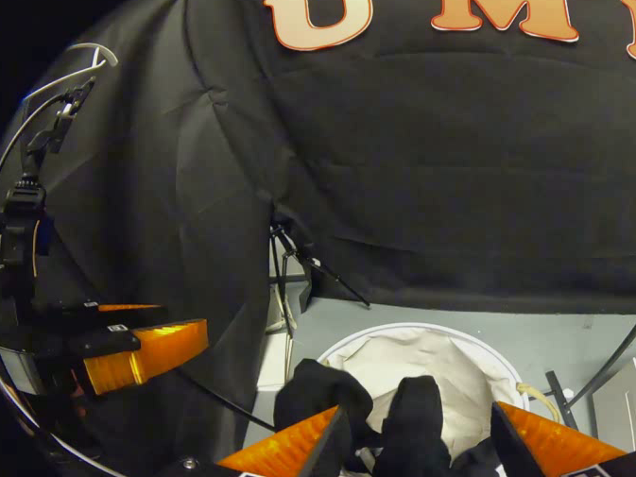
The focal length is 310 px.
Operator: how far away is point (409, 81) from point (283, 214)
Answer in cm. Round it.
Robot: 61 cm
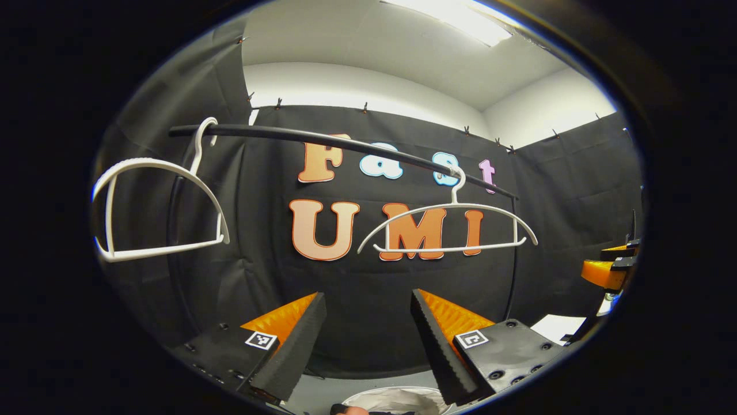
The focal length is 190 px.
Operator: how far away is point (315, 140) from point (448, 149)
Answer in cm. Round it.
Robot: 105 cm
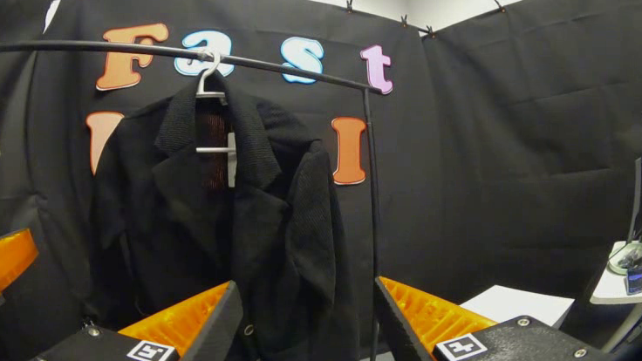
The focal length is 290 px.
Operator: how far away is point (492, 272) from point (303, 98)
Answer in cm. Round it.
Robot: 142 cm
